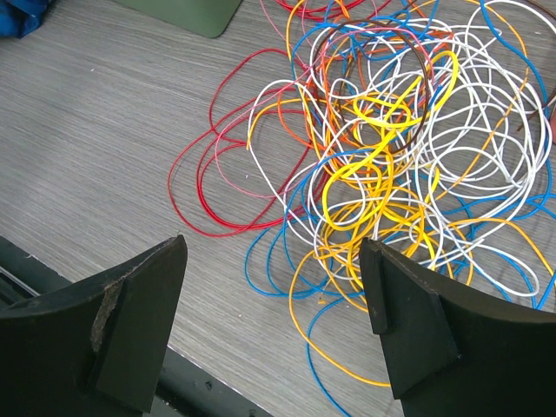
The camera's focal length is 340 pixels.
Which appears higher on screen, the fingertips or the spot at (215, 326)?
In the image, the fingertips appear higher than the spot at (215, 326).
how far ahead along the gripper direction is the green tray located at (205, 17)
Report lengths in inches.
It's 10.3 inches.
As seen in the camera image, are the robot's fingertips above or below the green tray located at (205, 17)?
In the camera image, the robot's fingertips are below the green tray located at (205, 17).
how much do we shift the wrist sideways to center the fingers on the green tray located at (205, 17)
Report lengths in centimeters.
Just about 6.9 centimeters to the left.
